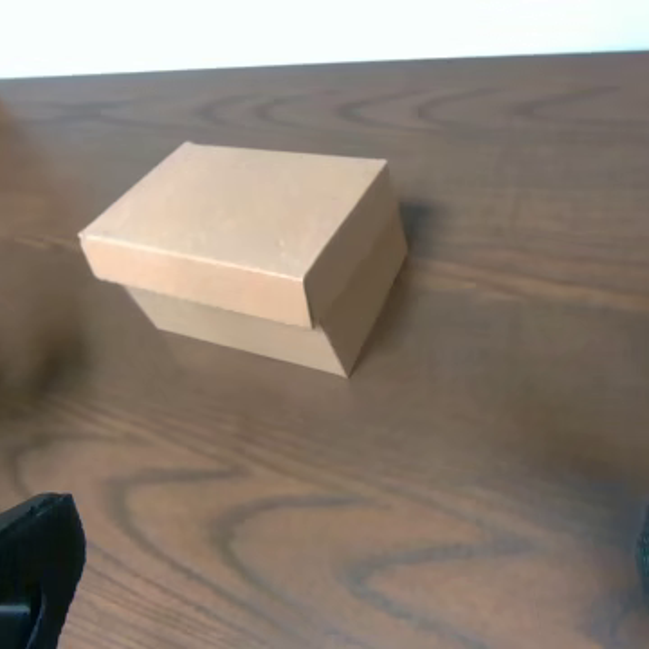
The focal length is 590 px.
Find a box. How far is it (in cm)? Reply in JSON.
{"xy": [249, 240], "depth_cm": 38.7}
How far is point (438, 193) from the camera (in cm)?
54.5
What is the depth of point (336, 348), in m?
0.413
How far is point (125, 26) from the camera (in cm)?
80.8
